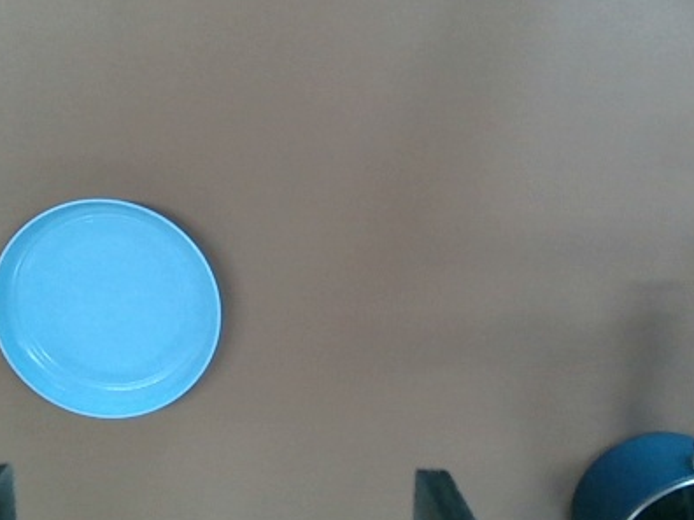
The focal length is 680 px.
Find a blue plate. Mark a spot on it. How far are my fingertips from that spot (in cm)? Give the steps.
Where the fingertips would meet: pixel (220, 485), depth ≈ 16.4 cm
Blue plate: pixel (104, 298), depth ≈ 59.9 cm
Forward = object depth − fingertip depth = 59.9 − 16.4 = 43.5 cm
Right of the fingertips ≈ -13.2 cm
Down from the fingertips ≈ -0.7 cm
Distance = √(forward² + right² + down²) = √(43.5² + (-13.2)² + (-0.7)²) = 45.5 cm
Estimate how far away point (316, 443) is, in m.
0.635
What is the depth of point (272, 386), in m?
0.623
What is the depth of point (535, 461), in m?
0.639
